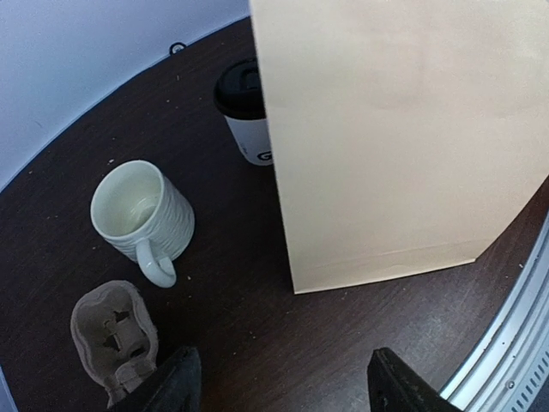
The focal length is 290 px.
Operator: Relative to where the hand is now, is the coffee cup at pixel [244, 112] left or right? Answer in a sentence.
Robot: From the hand's current position, the coffee cup at pixel [244, 112] is to the left.
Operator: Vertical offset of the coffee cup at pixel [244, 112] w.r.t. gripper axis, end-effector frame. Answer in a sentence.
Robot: For the arm to point straight at the coffee cup at pixel [244, 112], its up/down shift in the gripper's own frame is 67 mm up.
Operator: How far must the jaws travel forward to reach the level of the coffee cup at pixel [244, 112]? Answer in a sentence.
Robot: Moving straight along its axis, the tool tip reaches the level of the coffee cup at pixel [244, 112] after 221 mm.
